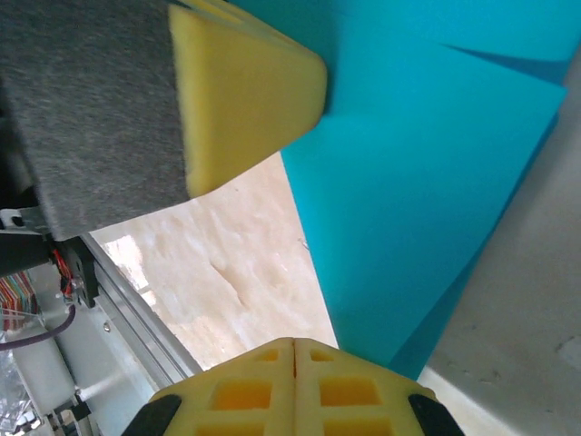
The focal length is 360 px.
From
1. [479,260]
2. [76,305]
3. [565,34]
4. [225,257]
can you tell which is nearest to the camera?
[565,34]

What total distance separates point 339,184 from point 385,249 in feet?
0.066

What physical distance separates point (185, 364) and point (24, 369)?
607 mm

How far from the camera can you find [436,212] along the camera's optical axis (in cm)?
7.8

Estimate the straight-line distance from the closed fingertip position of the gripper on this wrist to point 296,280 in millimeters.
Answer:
32

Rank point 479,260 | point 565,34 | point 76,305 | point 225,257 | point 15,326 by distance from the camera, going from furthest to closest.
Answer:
point 15,326 → point 76,305 → point 225,257 → point 479,260 → point 565,34

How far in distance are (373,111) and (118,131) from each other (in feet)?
0.174

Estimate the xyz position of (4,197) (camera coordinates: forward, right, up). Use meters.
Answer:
(0.083, -0.067, 0.006)

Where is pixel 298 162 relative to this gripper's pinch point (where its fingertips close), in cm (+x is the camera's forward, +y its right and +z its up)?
(0.8, 0.1, 5.2)

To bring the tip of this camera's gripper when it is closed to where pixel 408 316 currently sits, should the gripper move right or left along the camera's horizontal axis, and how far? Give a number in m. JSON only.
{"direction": "right", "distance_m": 0.029}

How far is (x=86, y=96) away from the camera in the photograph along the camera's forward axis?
0.056 meters

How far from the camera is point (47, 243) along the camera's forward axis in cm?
35.0

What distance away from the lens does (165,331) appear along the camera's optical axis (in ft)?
0.774

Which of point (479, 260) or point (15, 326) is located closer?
point (479, 260)

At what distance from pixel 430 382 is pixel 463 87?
0.074 metres

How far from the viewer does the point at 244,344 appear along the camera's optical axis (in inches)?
6.35

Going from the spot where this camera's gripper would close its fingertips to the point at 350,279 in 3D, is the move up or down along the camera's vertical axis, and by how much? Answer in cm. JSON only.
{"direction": "up", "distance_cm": 2.0}

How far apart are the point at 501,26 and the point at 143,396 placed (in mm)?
370

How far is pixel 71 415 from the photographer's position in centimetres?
67.2

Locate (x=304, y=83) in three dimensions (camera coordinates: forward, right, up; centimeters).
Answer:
(7.8, 0.3, 3.0)

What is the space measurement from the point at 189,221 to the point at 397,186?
107 mm

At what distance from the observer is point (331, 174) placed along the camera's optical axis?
0.094m

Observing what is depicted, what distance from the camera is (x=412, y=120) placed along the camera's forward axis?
7.5cm

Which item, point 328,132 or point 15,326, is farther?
point 15,326

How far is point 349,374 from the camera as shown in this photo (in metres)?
0.071

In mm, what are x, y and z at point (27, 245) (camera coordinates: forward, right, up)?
(338, -251, -23)
